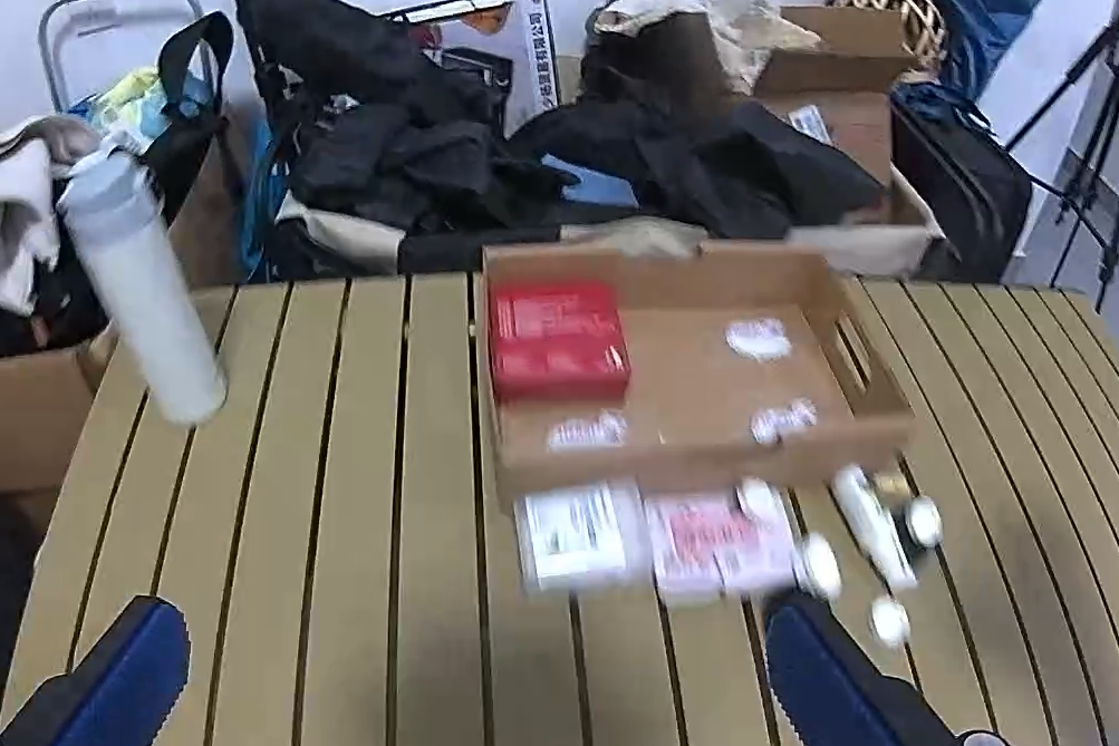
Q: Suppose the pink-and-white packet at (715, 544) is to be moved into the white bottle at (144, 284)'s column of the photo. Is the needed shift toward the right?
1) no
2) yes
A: 1) no
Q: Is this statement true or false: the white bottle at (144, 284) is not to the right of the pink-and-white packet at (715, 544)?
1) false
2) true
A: 2) true
